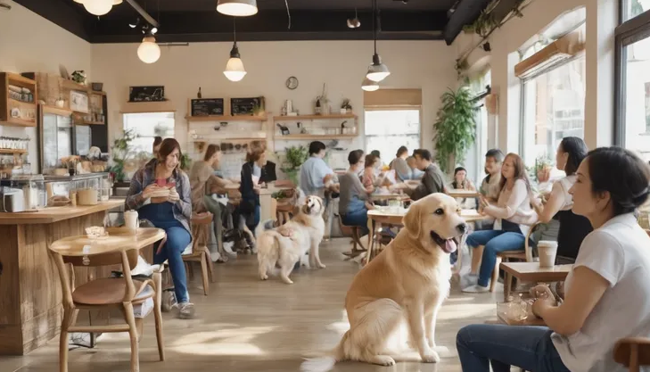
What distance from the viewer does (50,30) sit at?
8589 mm

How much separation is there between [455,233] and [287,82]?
7.66 m

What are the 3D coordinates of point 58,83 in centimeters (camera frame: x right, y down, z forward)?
(-397, -153, 833)

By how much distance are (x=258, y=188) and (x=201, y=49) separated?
4195 mm

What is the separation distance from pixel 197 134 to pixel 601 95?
7371 mm

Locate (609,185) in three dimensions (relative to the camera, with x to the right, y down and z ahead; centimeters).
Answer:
(89, 0, 174)

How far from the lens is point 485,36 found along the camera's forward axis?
7.97 meters

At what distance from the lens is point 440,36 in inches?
399

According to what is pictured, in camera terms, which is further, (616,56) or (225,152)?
(225,152)

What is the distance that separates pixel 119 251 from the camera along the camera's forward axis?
2.95 m

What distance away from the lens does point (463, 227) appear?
3140 millimetres

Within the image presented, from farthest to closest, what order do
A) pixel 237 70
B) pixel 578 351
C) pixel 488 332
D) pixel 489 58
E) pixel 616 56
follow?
pixel 489 58, pixel 237 70, pixel 616 56, pixel 488 332, pixel 578 351

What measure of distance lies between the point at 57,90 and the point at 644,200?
328 inches

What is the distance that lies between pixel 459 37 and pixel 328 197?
12.8 feet

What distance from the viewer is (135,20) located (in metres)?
9.96

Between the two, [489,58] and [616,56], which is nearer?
[616,56]

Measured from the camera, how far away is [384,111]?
10.5 metres

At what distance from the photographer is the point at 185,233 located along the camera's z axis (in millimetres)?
4649

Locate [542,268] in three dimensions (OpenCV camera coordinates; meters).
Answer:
(1.15, 0.43, 2.95)

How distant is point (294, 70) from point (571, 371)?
9079 millimetres

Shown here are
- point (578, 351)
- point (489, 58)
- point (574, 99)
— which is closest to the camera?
point (578, 351)

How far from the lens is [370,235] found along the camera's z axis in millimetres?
6226

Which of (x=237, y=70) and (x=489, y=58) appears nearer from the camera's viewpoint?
(x=237, y=70)
